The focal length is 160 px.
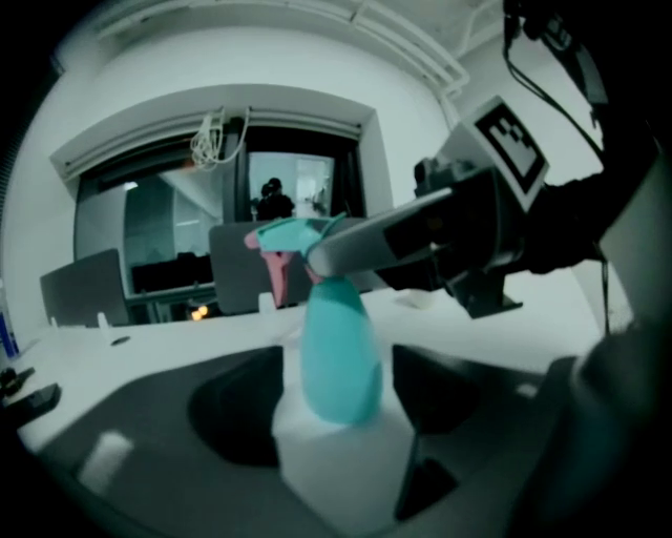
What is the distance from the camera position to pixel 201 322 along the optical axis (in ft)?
1.14

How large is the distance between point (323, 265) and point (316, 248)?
0.01m

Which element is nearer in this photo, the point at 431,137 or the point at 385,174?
the point at 385,174

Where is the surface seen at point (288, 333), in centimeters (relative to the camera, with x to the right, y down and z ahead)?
(-9.8, 12.4, 29.1)

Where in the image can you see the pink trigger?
(275,269)

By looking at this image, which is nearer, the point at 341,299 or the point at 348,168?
the point at 341,299

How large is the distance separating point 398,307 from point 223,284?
17.95 inches

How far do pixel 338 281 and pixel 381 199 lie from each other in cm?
84.6

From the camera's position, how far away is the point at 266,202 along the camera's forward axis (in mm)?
969

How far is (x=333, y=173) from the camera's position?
1135 millimetres

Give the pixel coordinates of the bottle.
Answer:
[342,358]

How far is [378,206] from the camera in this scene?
2.812 ft

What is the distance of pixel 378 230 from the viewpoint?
102mm

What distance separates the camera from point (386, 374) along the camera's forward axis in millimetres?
168

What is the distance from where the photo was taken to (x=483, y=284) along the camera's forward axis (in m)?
0.11

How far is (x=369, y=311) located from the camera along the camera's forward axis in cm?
37.0

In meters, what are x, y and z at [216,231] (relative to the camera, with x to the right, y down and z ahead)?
(-0.311, -0.099, 0.342)

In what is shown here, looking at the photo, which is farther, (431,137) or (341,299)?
(431,137)

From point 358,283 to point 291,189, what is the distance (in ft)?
3.00
